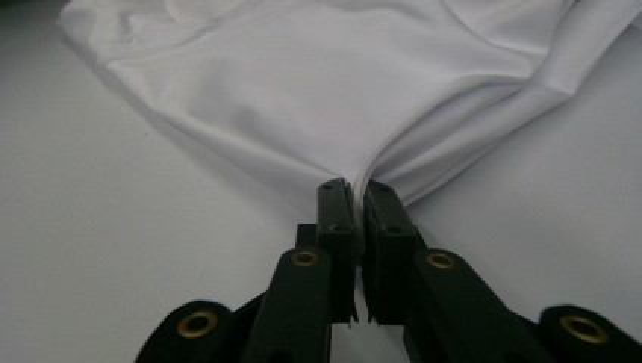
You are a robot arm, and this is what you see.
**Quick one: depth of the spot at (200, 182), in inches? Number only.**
5.4

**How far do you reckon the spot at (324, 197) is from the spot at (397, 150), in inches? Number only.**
1.3

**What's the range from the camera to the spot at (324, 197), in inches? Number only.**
3.6

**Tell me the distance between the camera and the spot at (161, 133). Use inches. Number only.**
5.9

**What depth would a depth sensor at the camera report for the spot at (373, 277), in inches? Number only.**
3.1

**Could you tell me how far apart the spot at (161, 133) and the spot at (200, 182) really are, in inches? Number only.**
1.3

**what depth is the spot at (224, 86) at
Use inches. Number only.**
5.8

